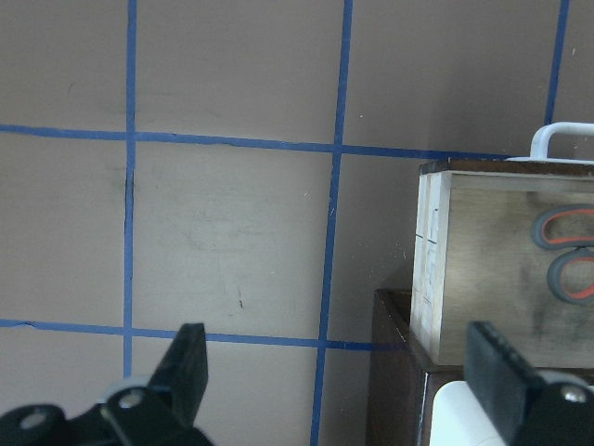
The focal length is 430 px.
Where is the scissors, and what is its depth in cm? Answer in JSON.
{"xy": [548, 237], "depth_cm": 39.1}
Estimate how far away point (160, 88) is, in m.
0.496
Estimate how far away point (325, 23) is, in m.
0.486
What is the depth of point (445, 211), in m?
0.340
